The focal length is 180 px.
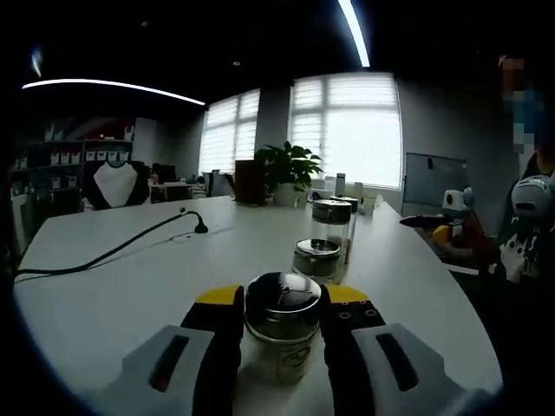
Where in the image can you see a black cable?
(112, 251)

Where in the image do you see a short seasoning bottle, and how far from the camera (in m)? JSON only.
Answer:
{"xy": [282, 330], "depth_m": 0.081}

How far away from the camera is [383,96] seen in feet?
6.28

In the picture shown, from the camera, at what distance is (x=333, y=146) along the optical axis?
2.37 m

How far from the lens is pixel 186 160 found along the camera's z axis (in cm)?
393.9

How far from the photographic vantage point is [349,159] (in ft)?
7.53

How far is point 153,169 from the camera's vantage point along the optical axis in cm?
274.4

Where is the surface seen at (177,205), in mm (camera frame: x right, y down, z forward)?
(-529, 0, 802)

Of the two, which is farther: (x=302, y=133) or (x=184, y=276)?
(x=302, y=133)

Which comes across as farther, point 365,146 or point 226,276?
point 365,146

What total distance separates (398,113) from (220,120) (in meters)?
3.24

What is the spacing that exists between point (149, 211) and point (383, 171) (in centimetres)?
242.2

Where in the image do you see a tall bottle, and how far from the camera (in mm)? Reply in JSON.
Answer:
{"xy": [331, 228], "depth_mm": 227}

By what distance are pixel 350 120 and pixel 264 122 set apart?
138.1cm

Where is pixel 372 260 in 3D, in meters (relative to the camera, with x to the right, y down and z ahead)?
(0.184, 0.113, 0.337)

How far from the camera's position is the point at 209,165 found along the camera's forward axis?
3.58 metres

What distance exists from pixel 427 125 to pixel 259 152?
2.24 m

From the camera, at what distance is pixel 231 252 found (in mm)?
346

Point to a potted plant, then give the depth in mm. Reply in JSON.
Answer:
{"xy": [287, 168], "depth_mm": 975}

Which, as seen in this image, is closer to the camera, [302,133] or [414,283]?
[414,283]

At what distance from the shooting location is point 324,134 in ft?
7.89
